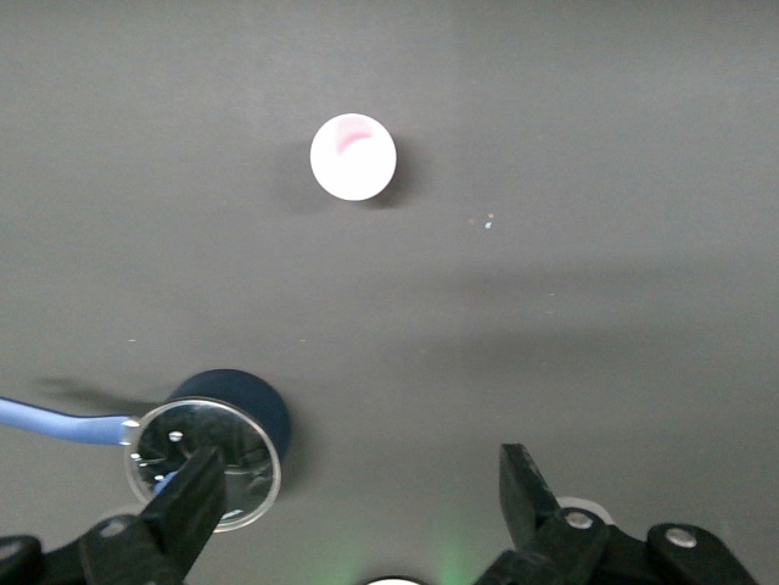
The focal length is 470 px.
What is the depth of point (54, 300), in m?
0.560
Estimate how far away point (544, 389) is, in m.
0.578
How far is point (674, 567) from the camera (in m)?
0.090
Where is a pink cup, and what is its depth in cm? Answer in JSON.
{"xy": [353, 156], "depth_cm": 49.8}
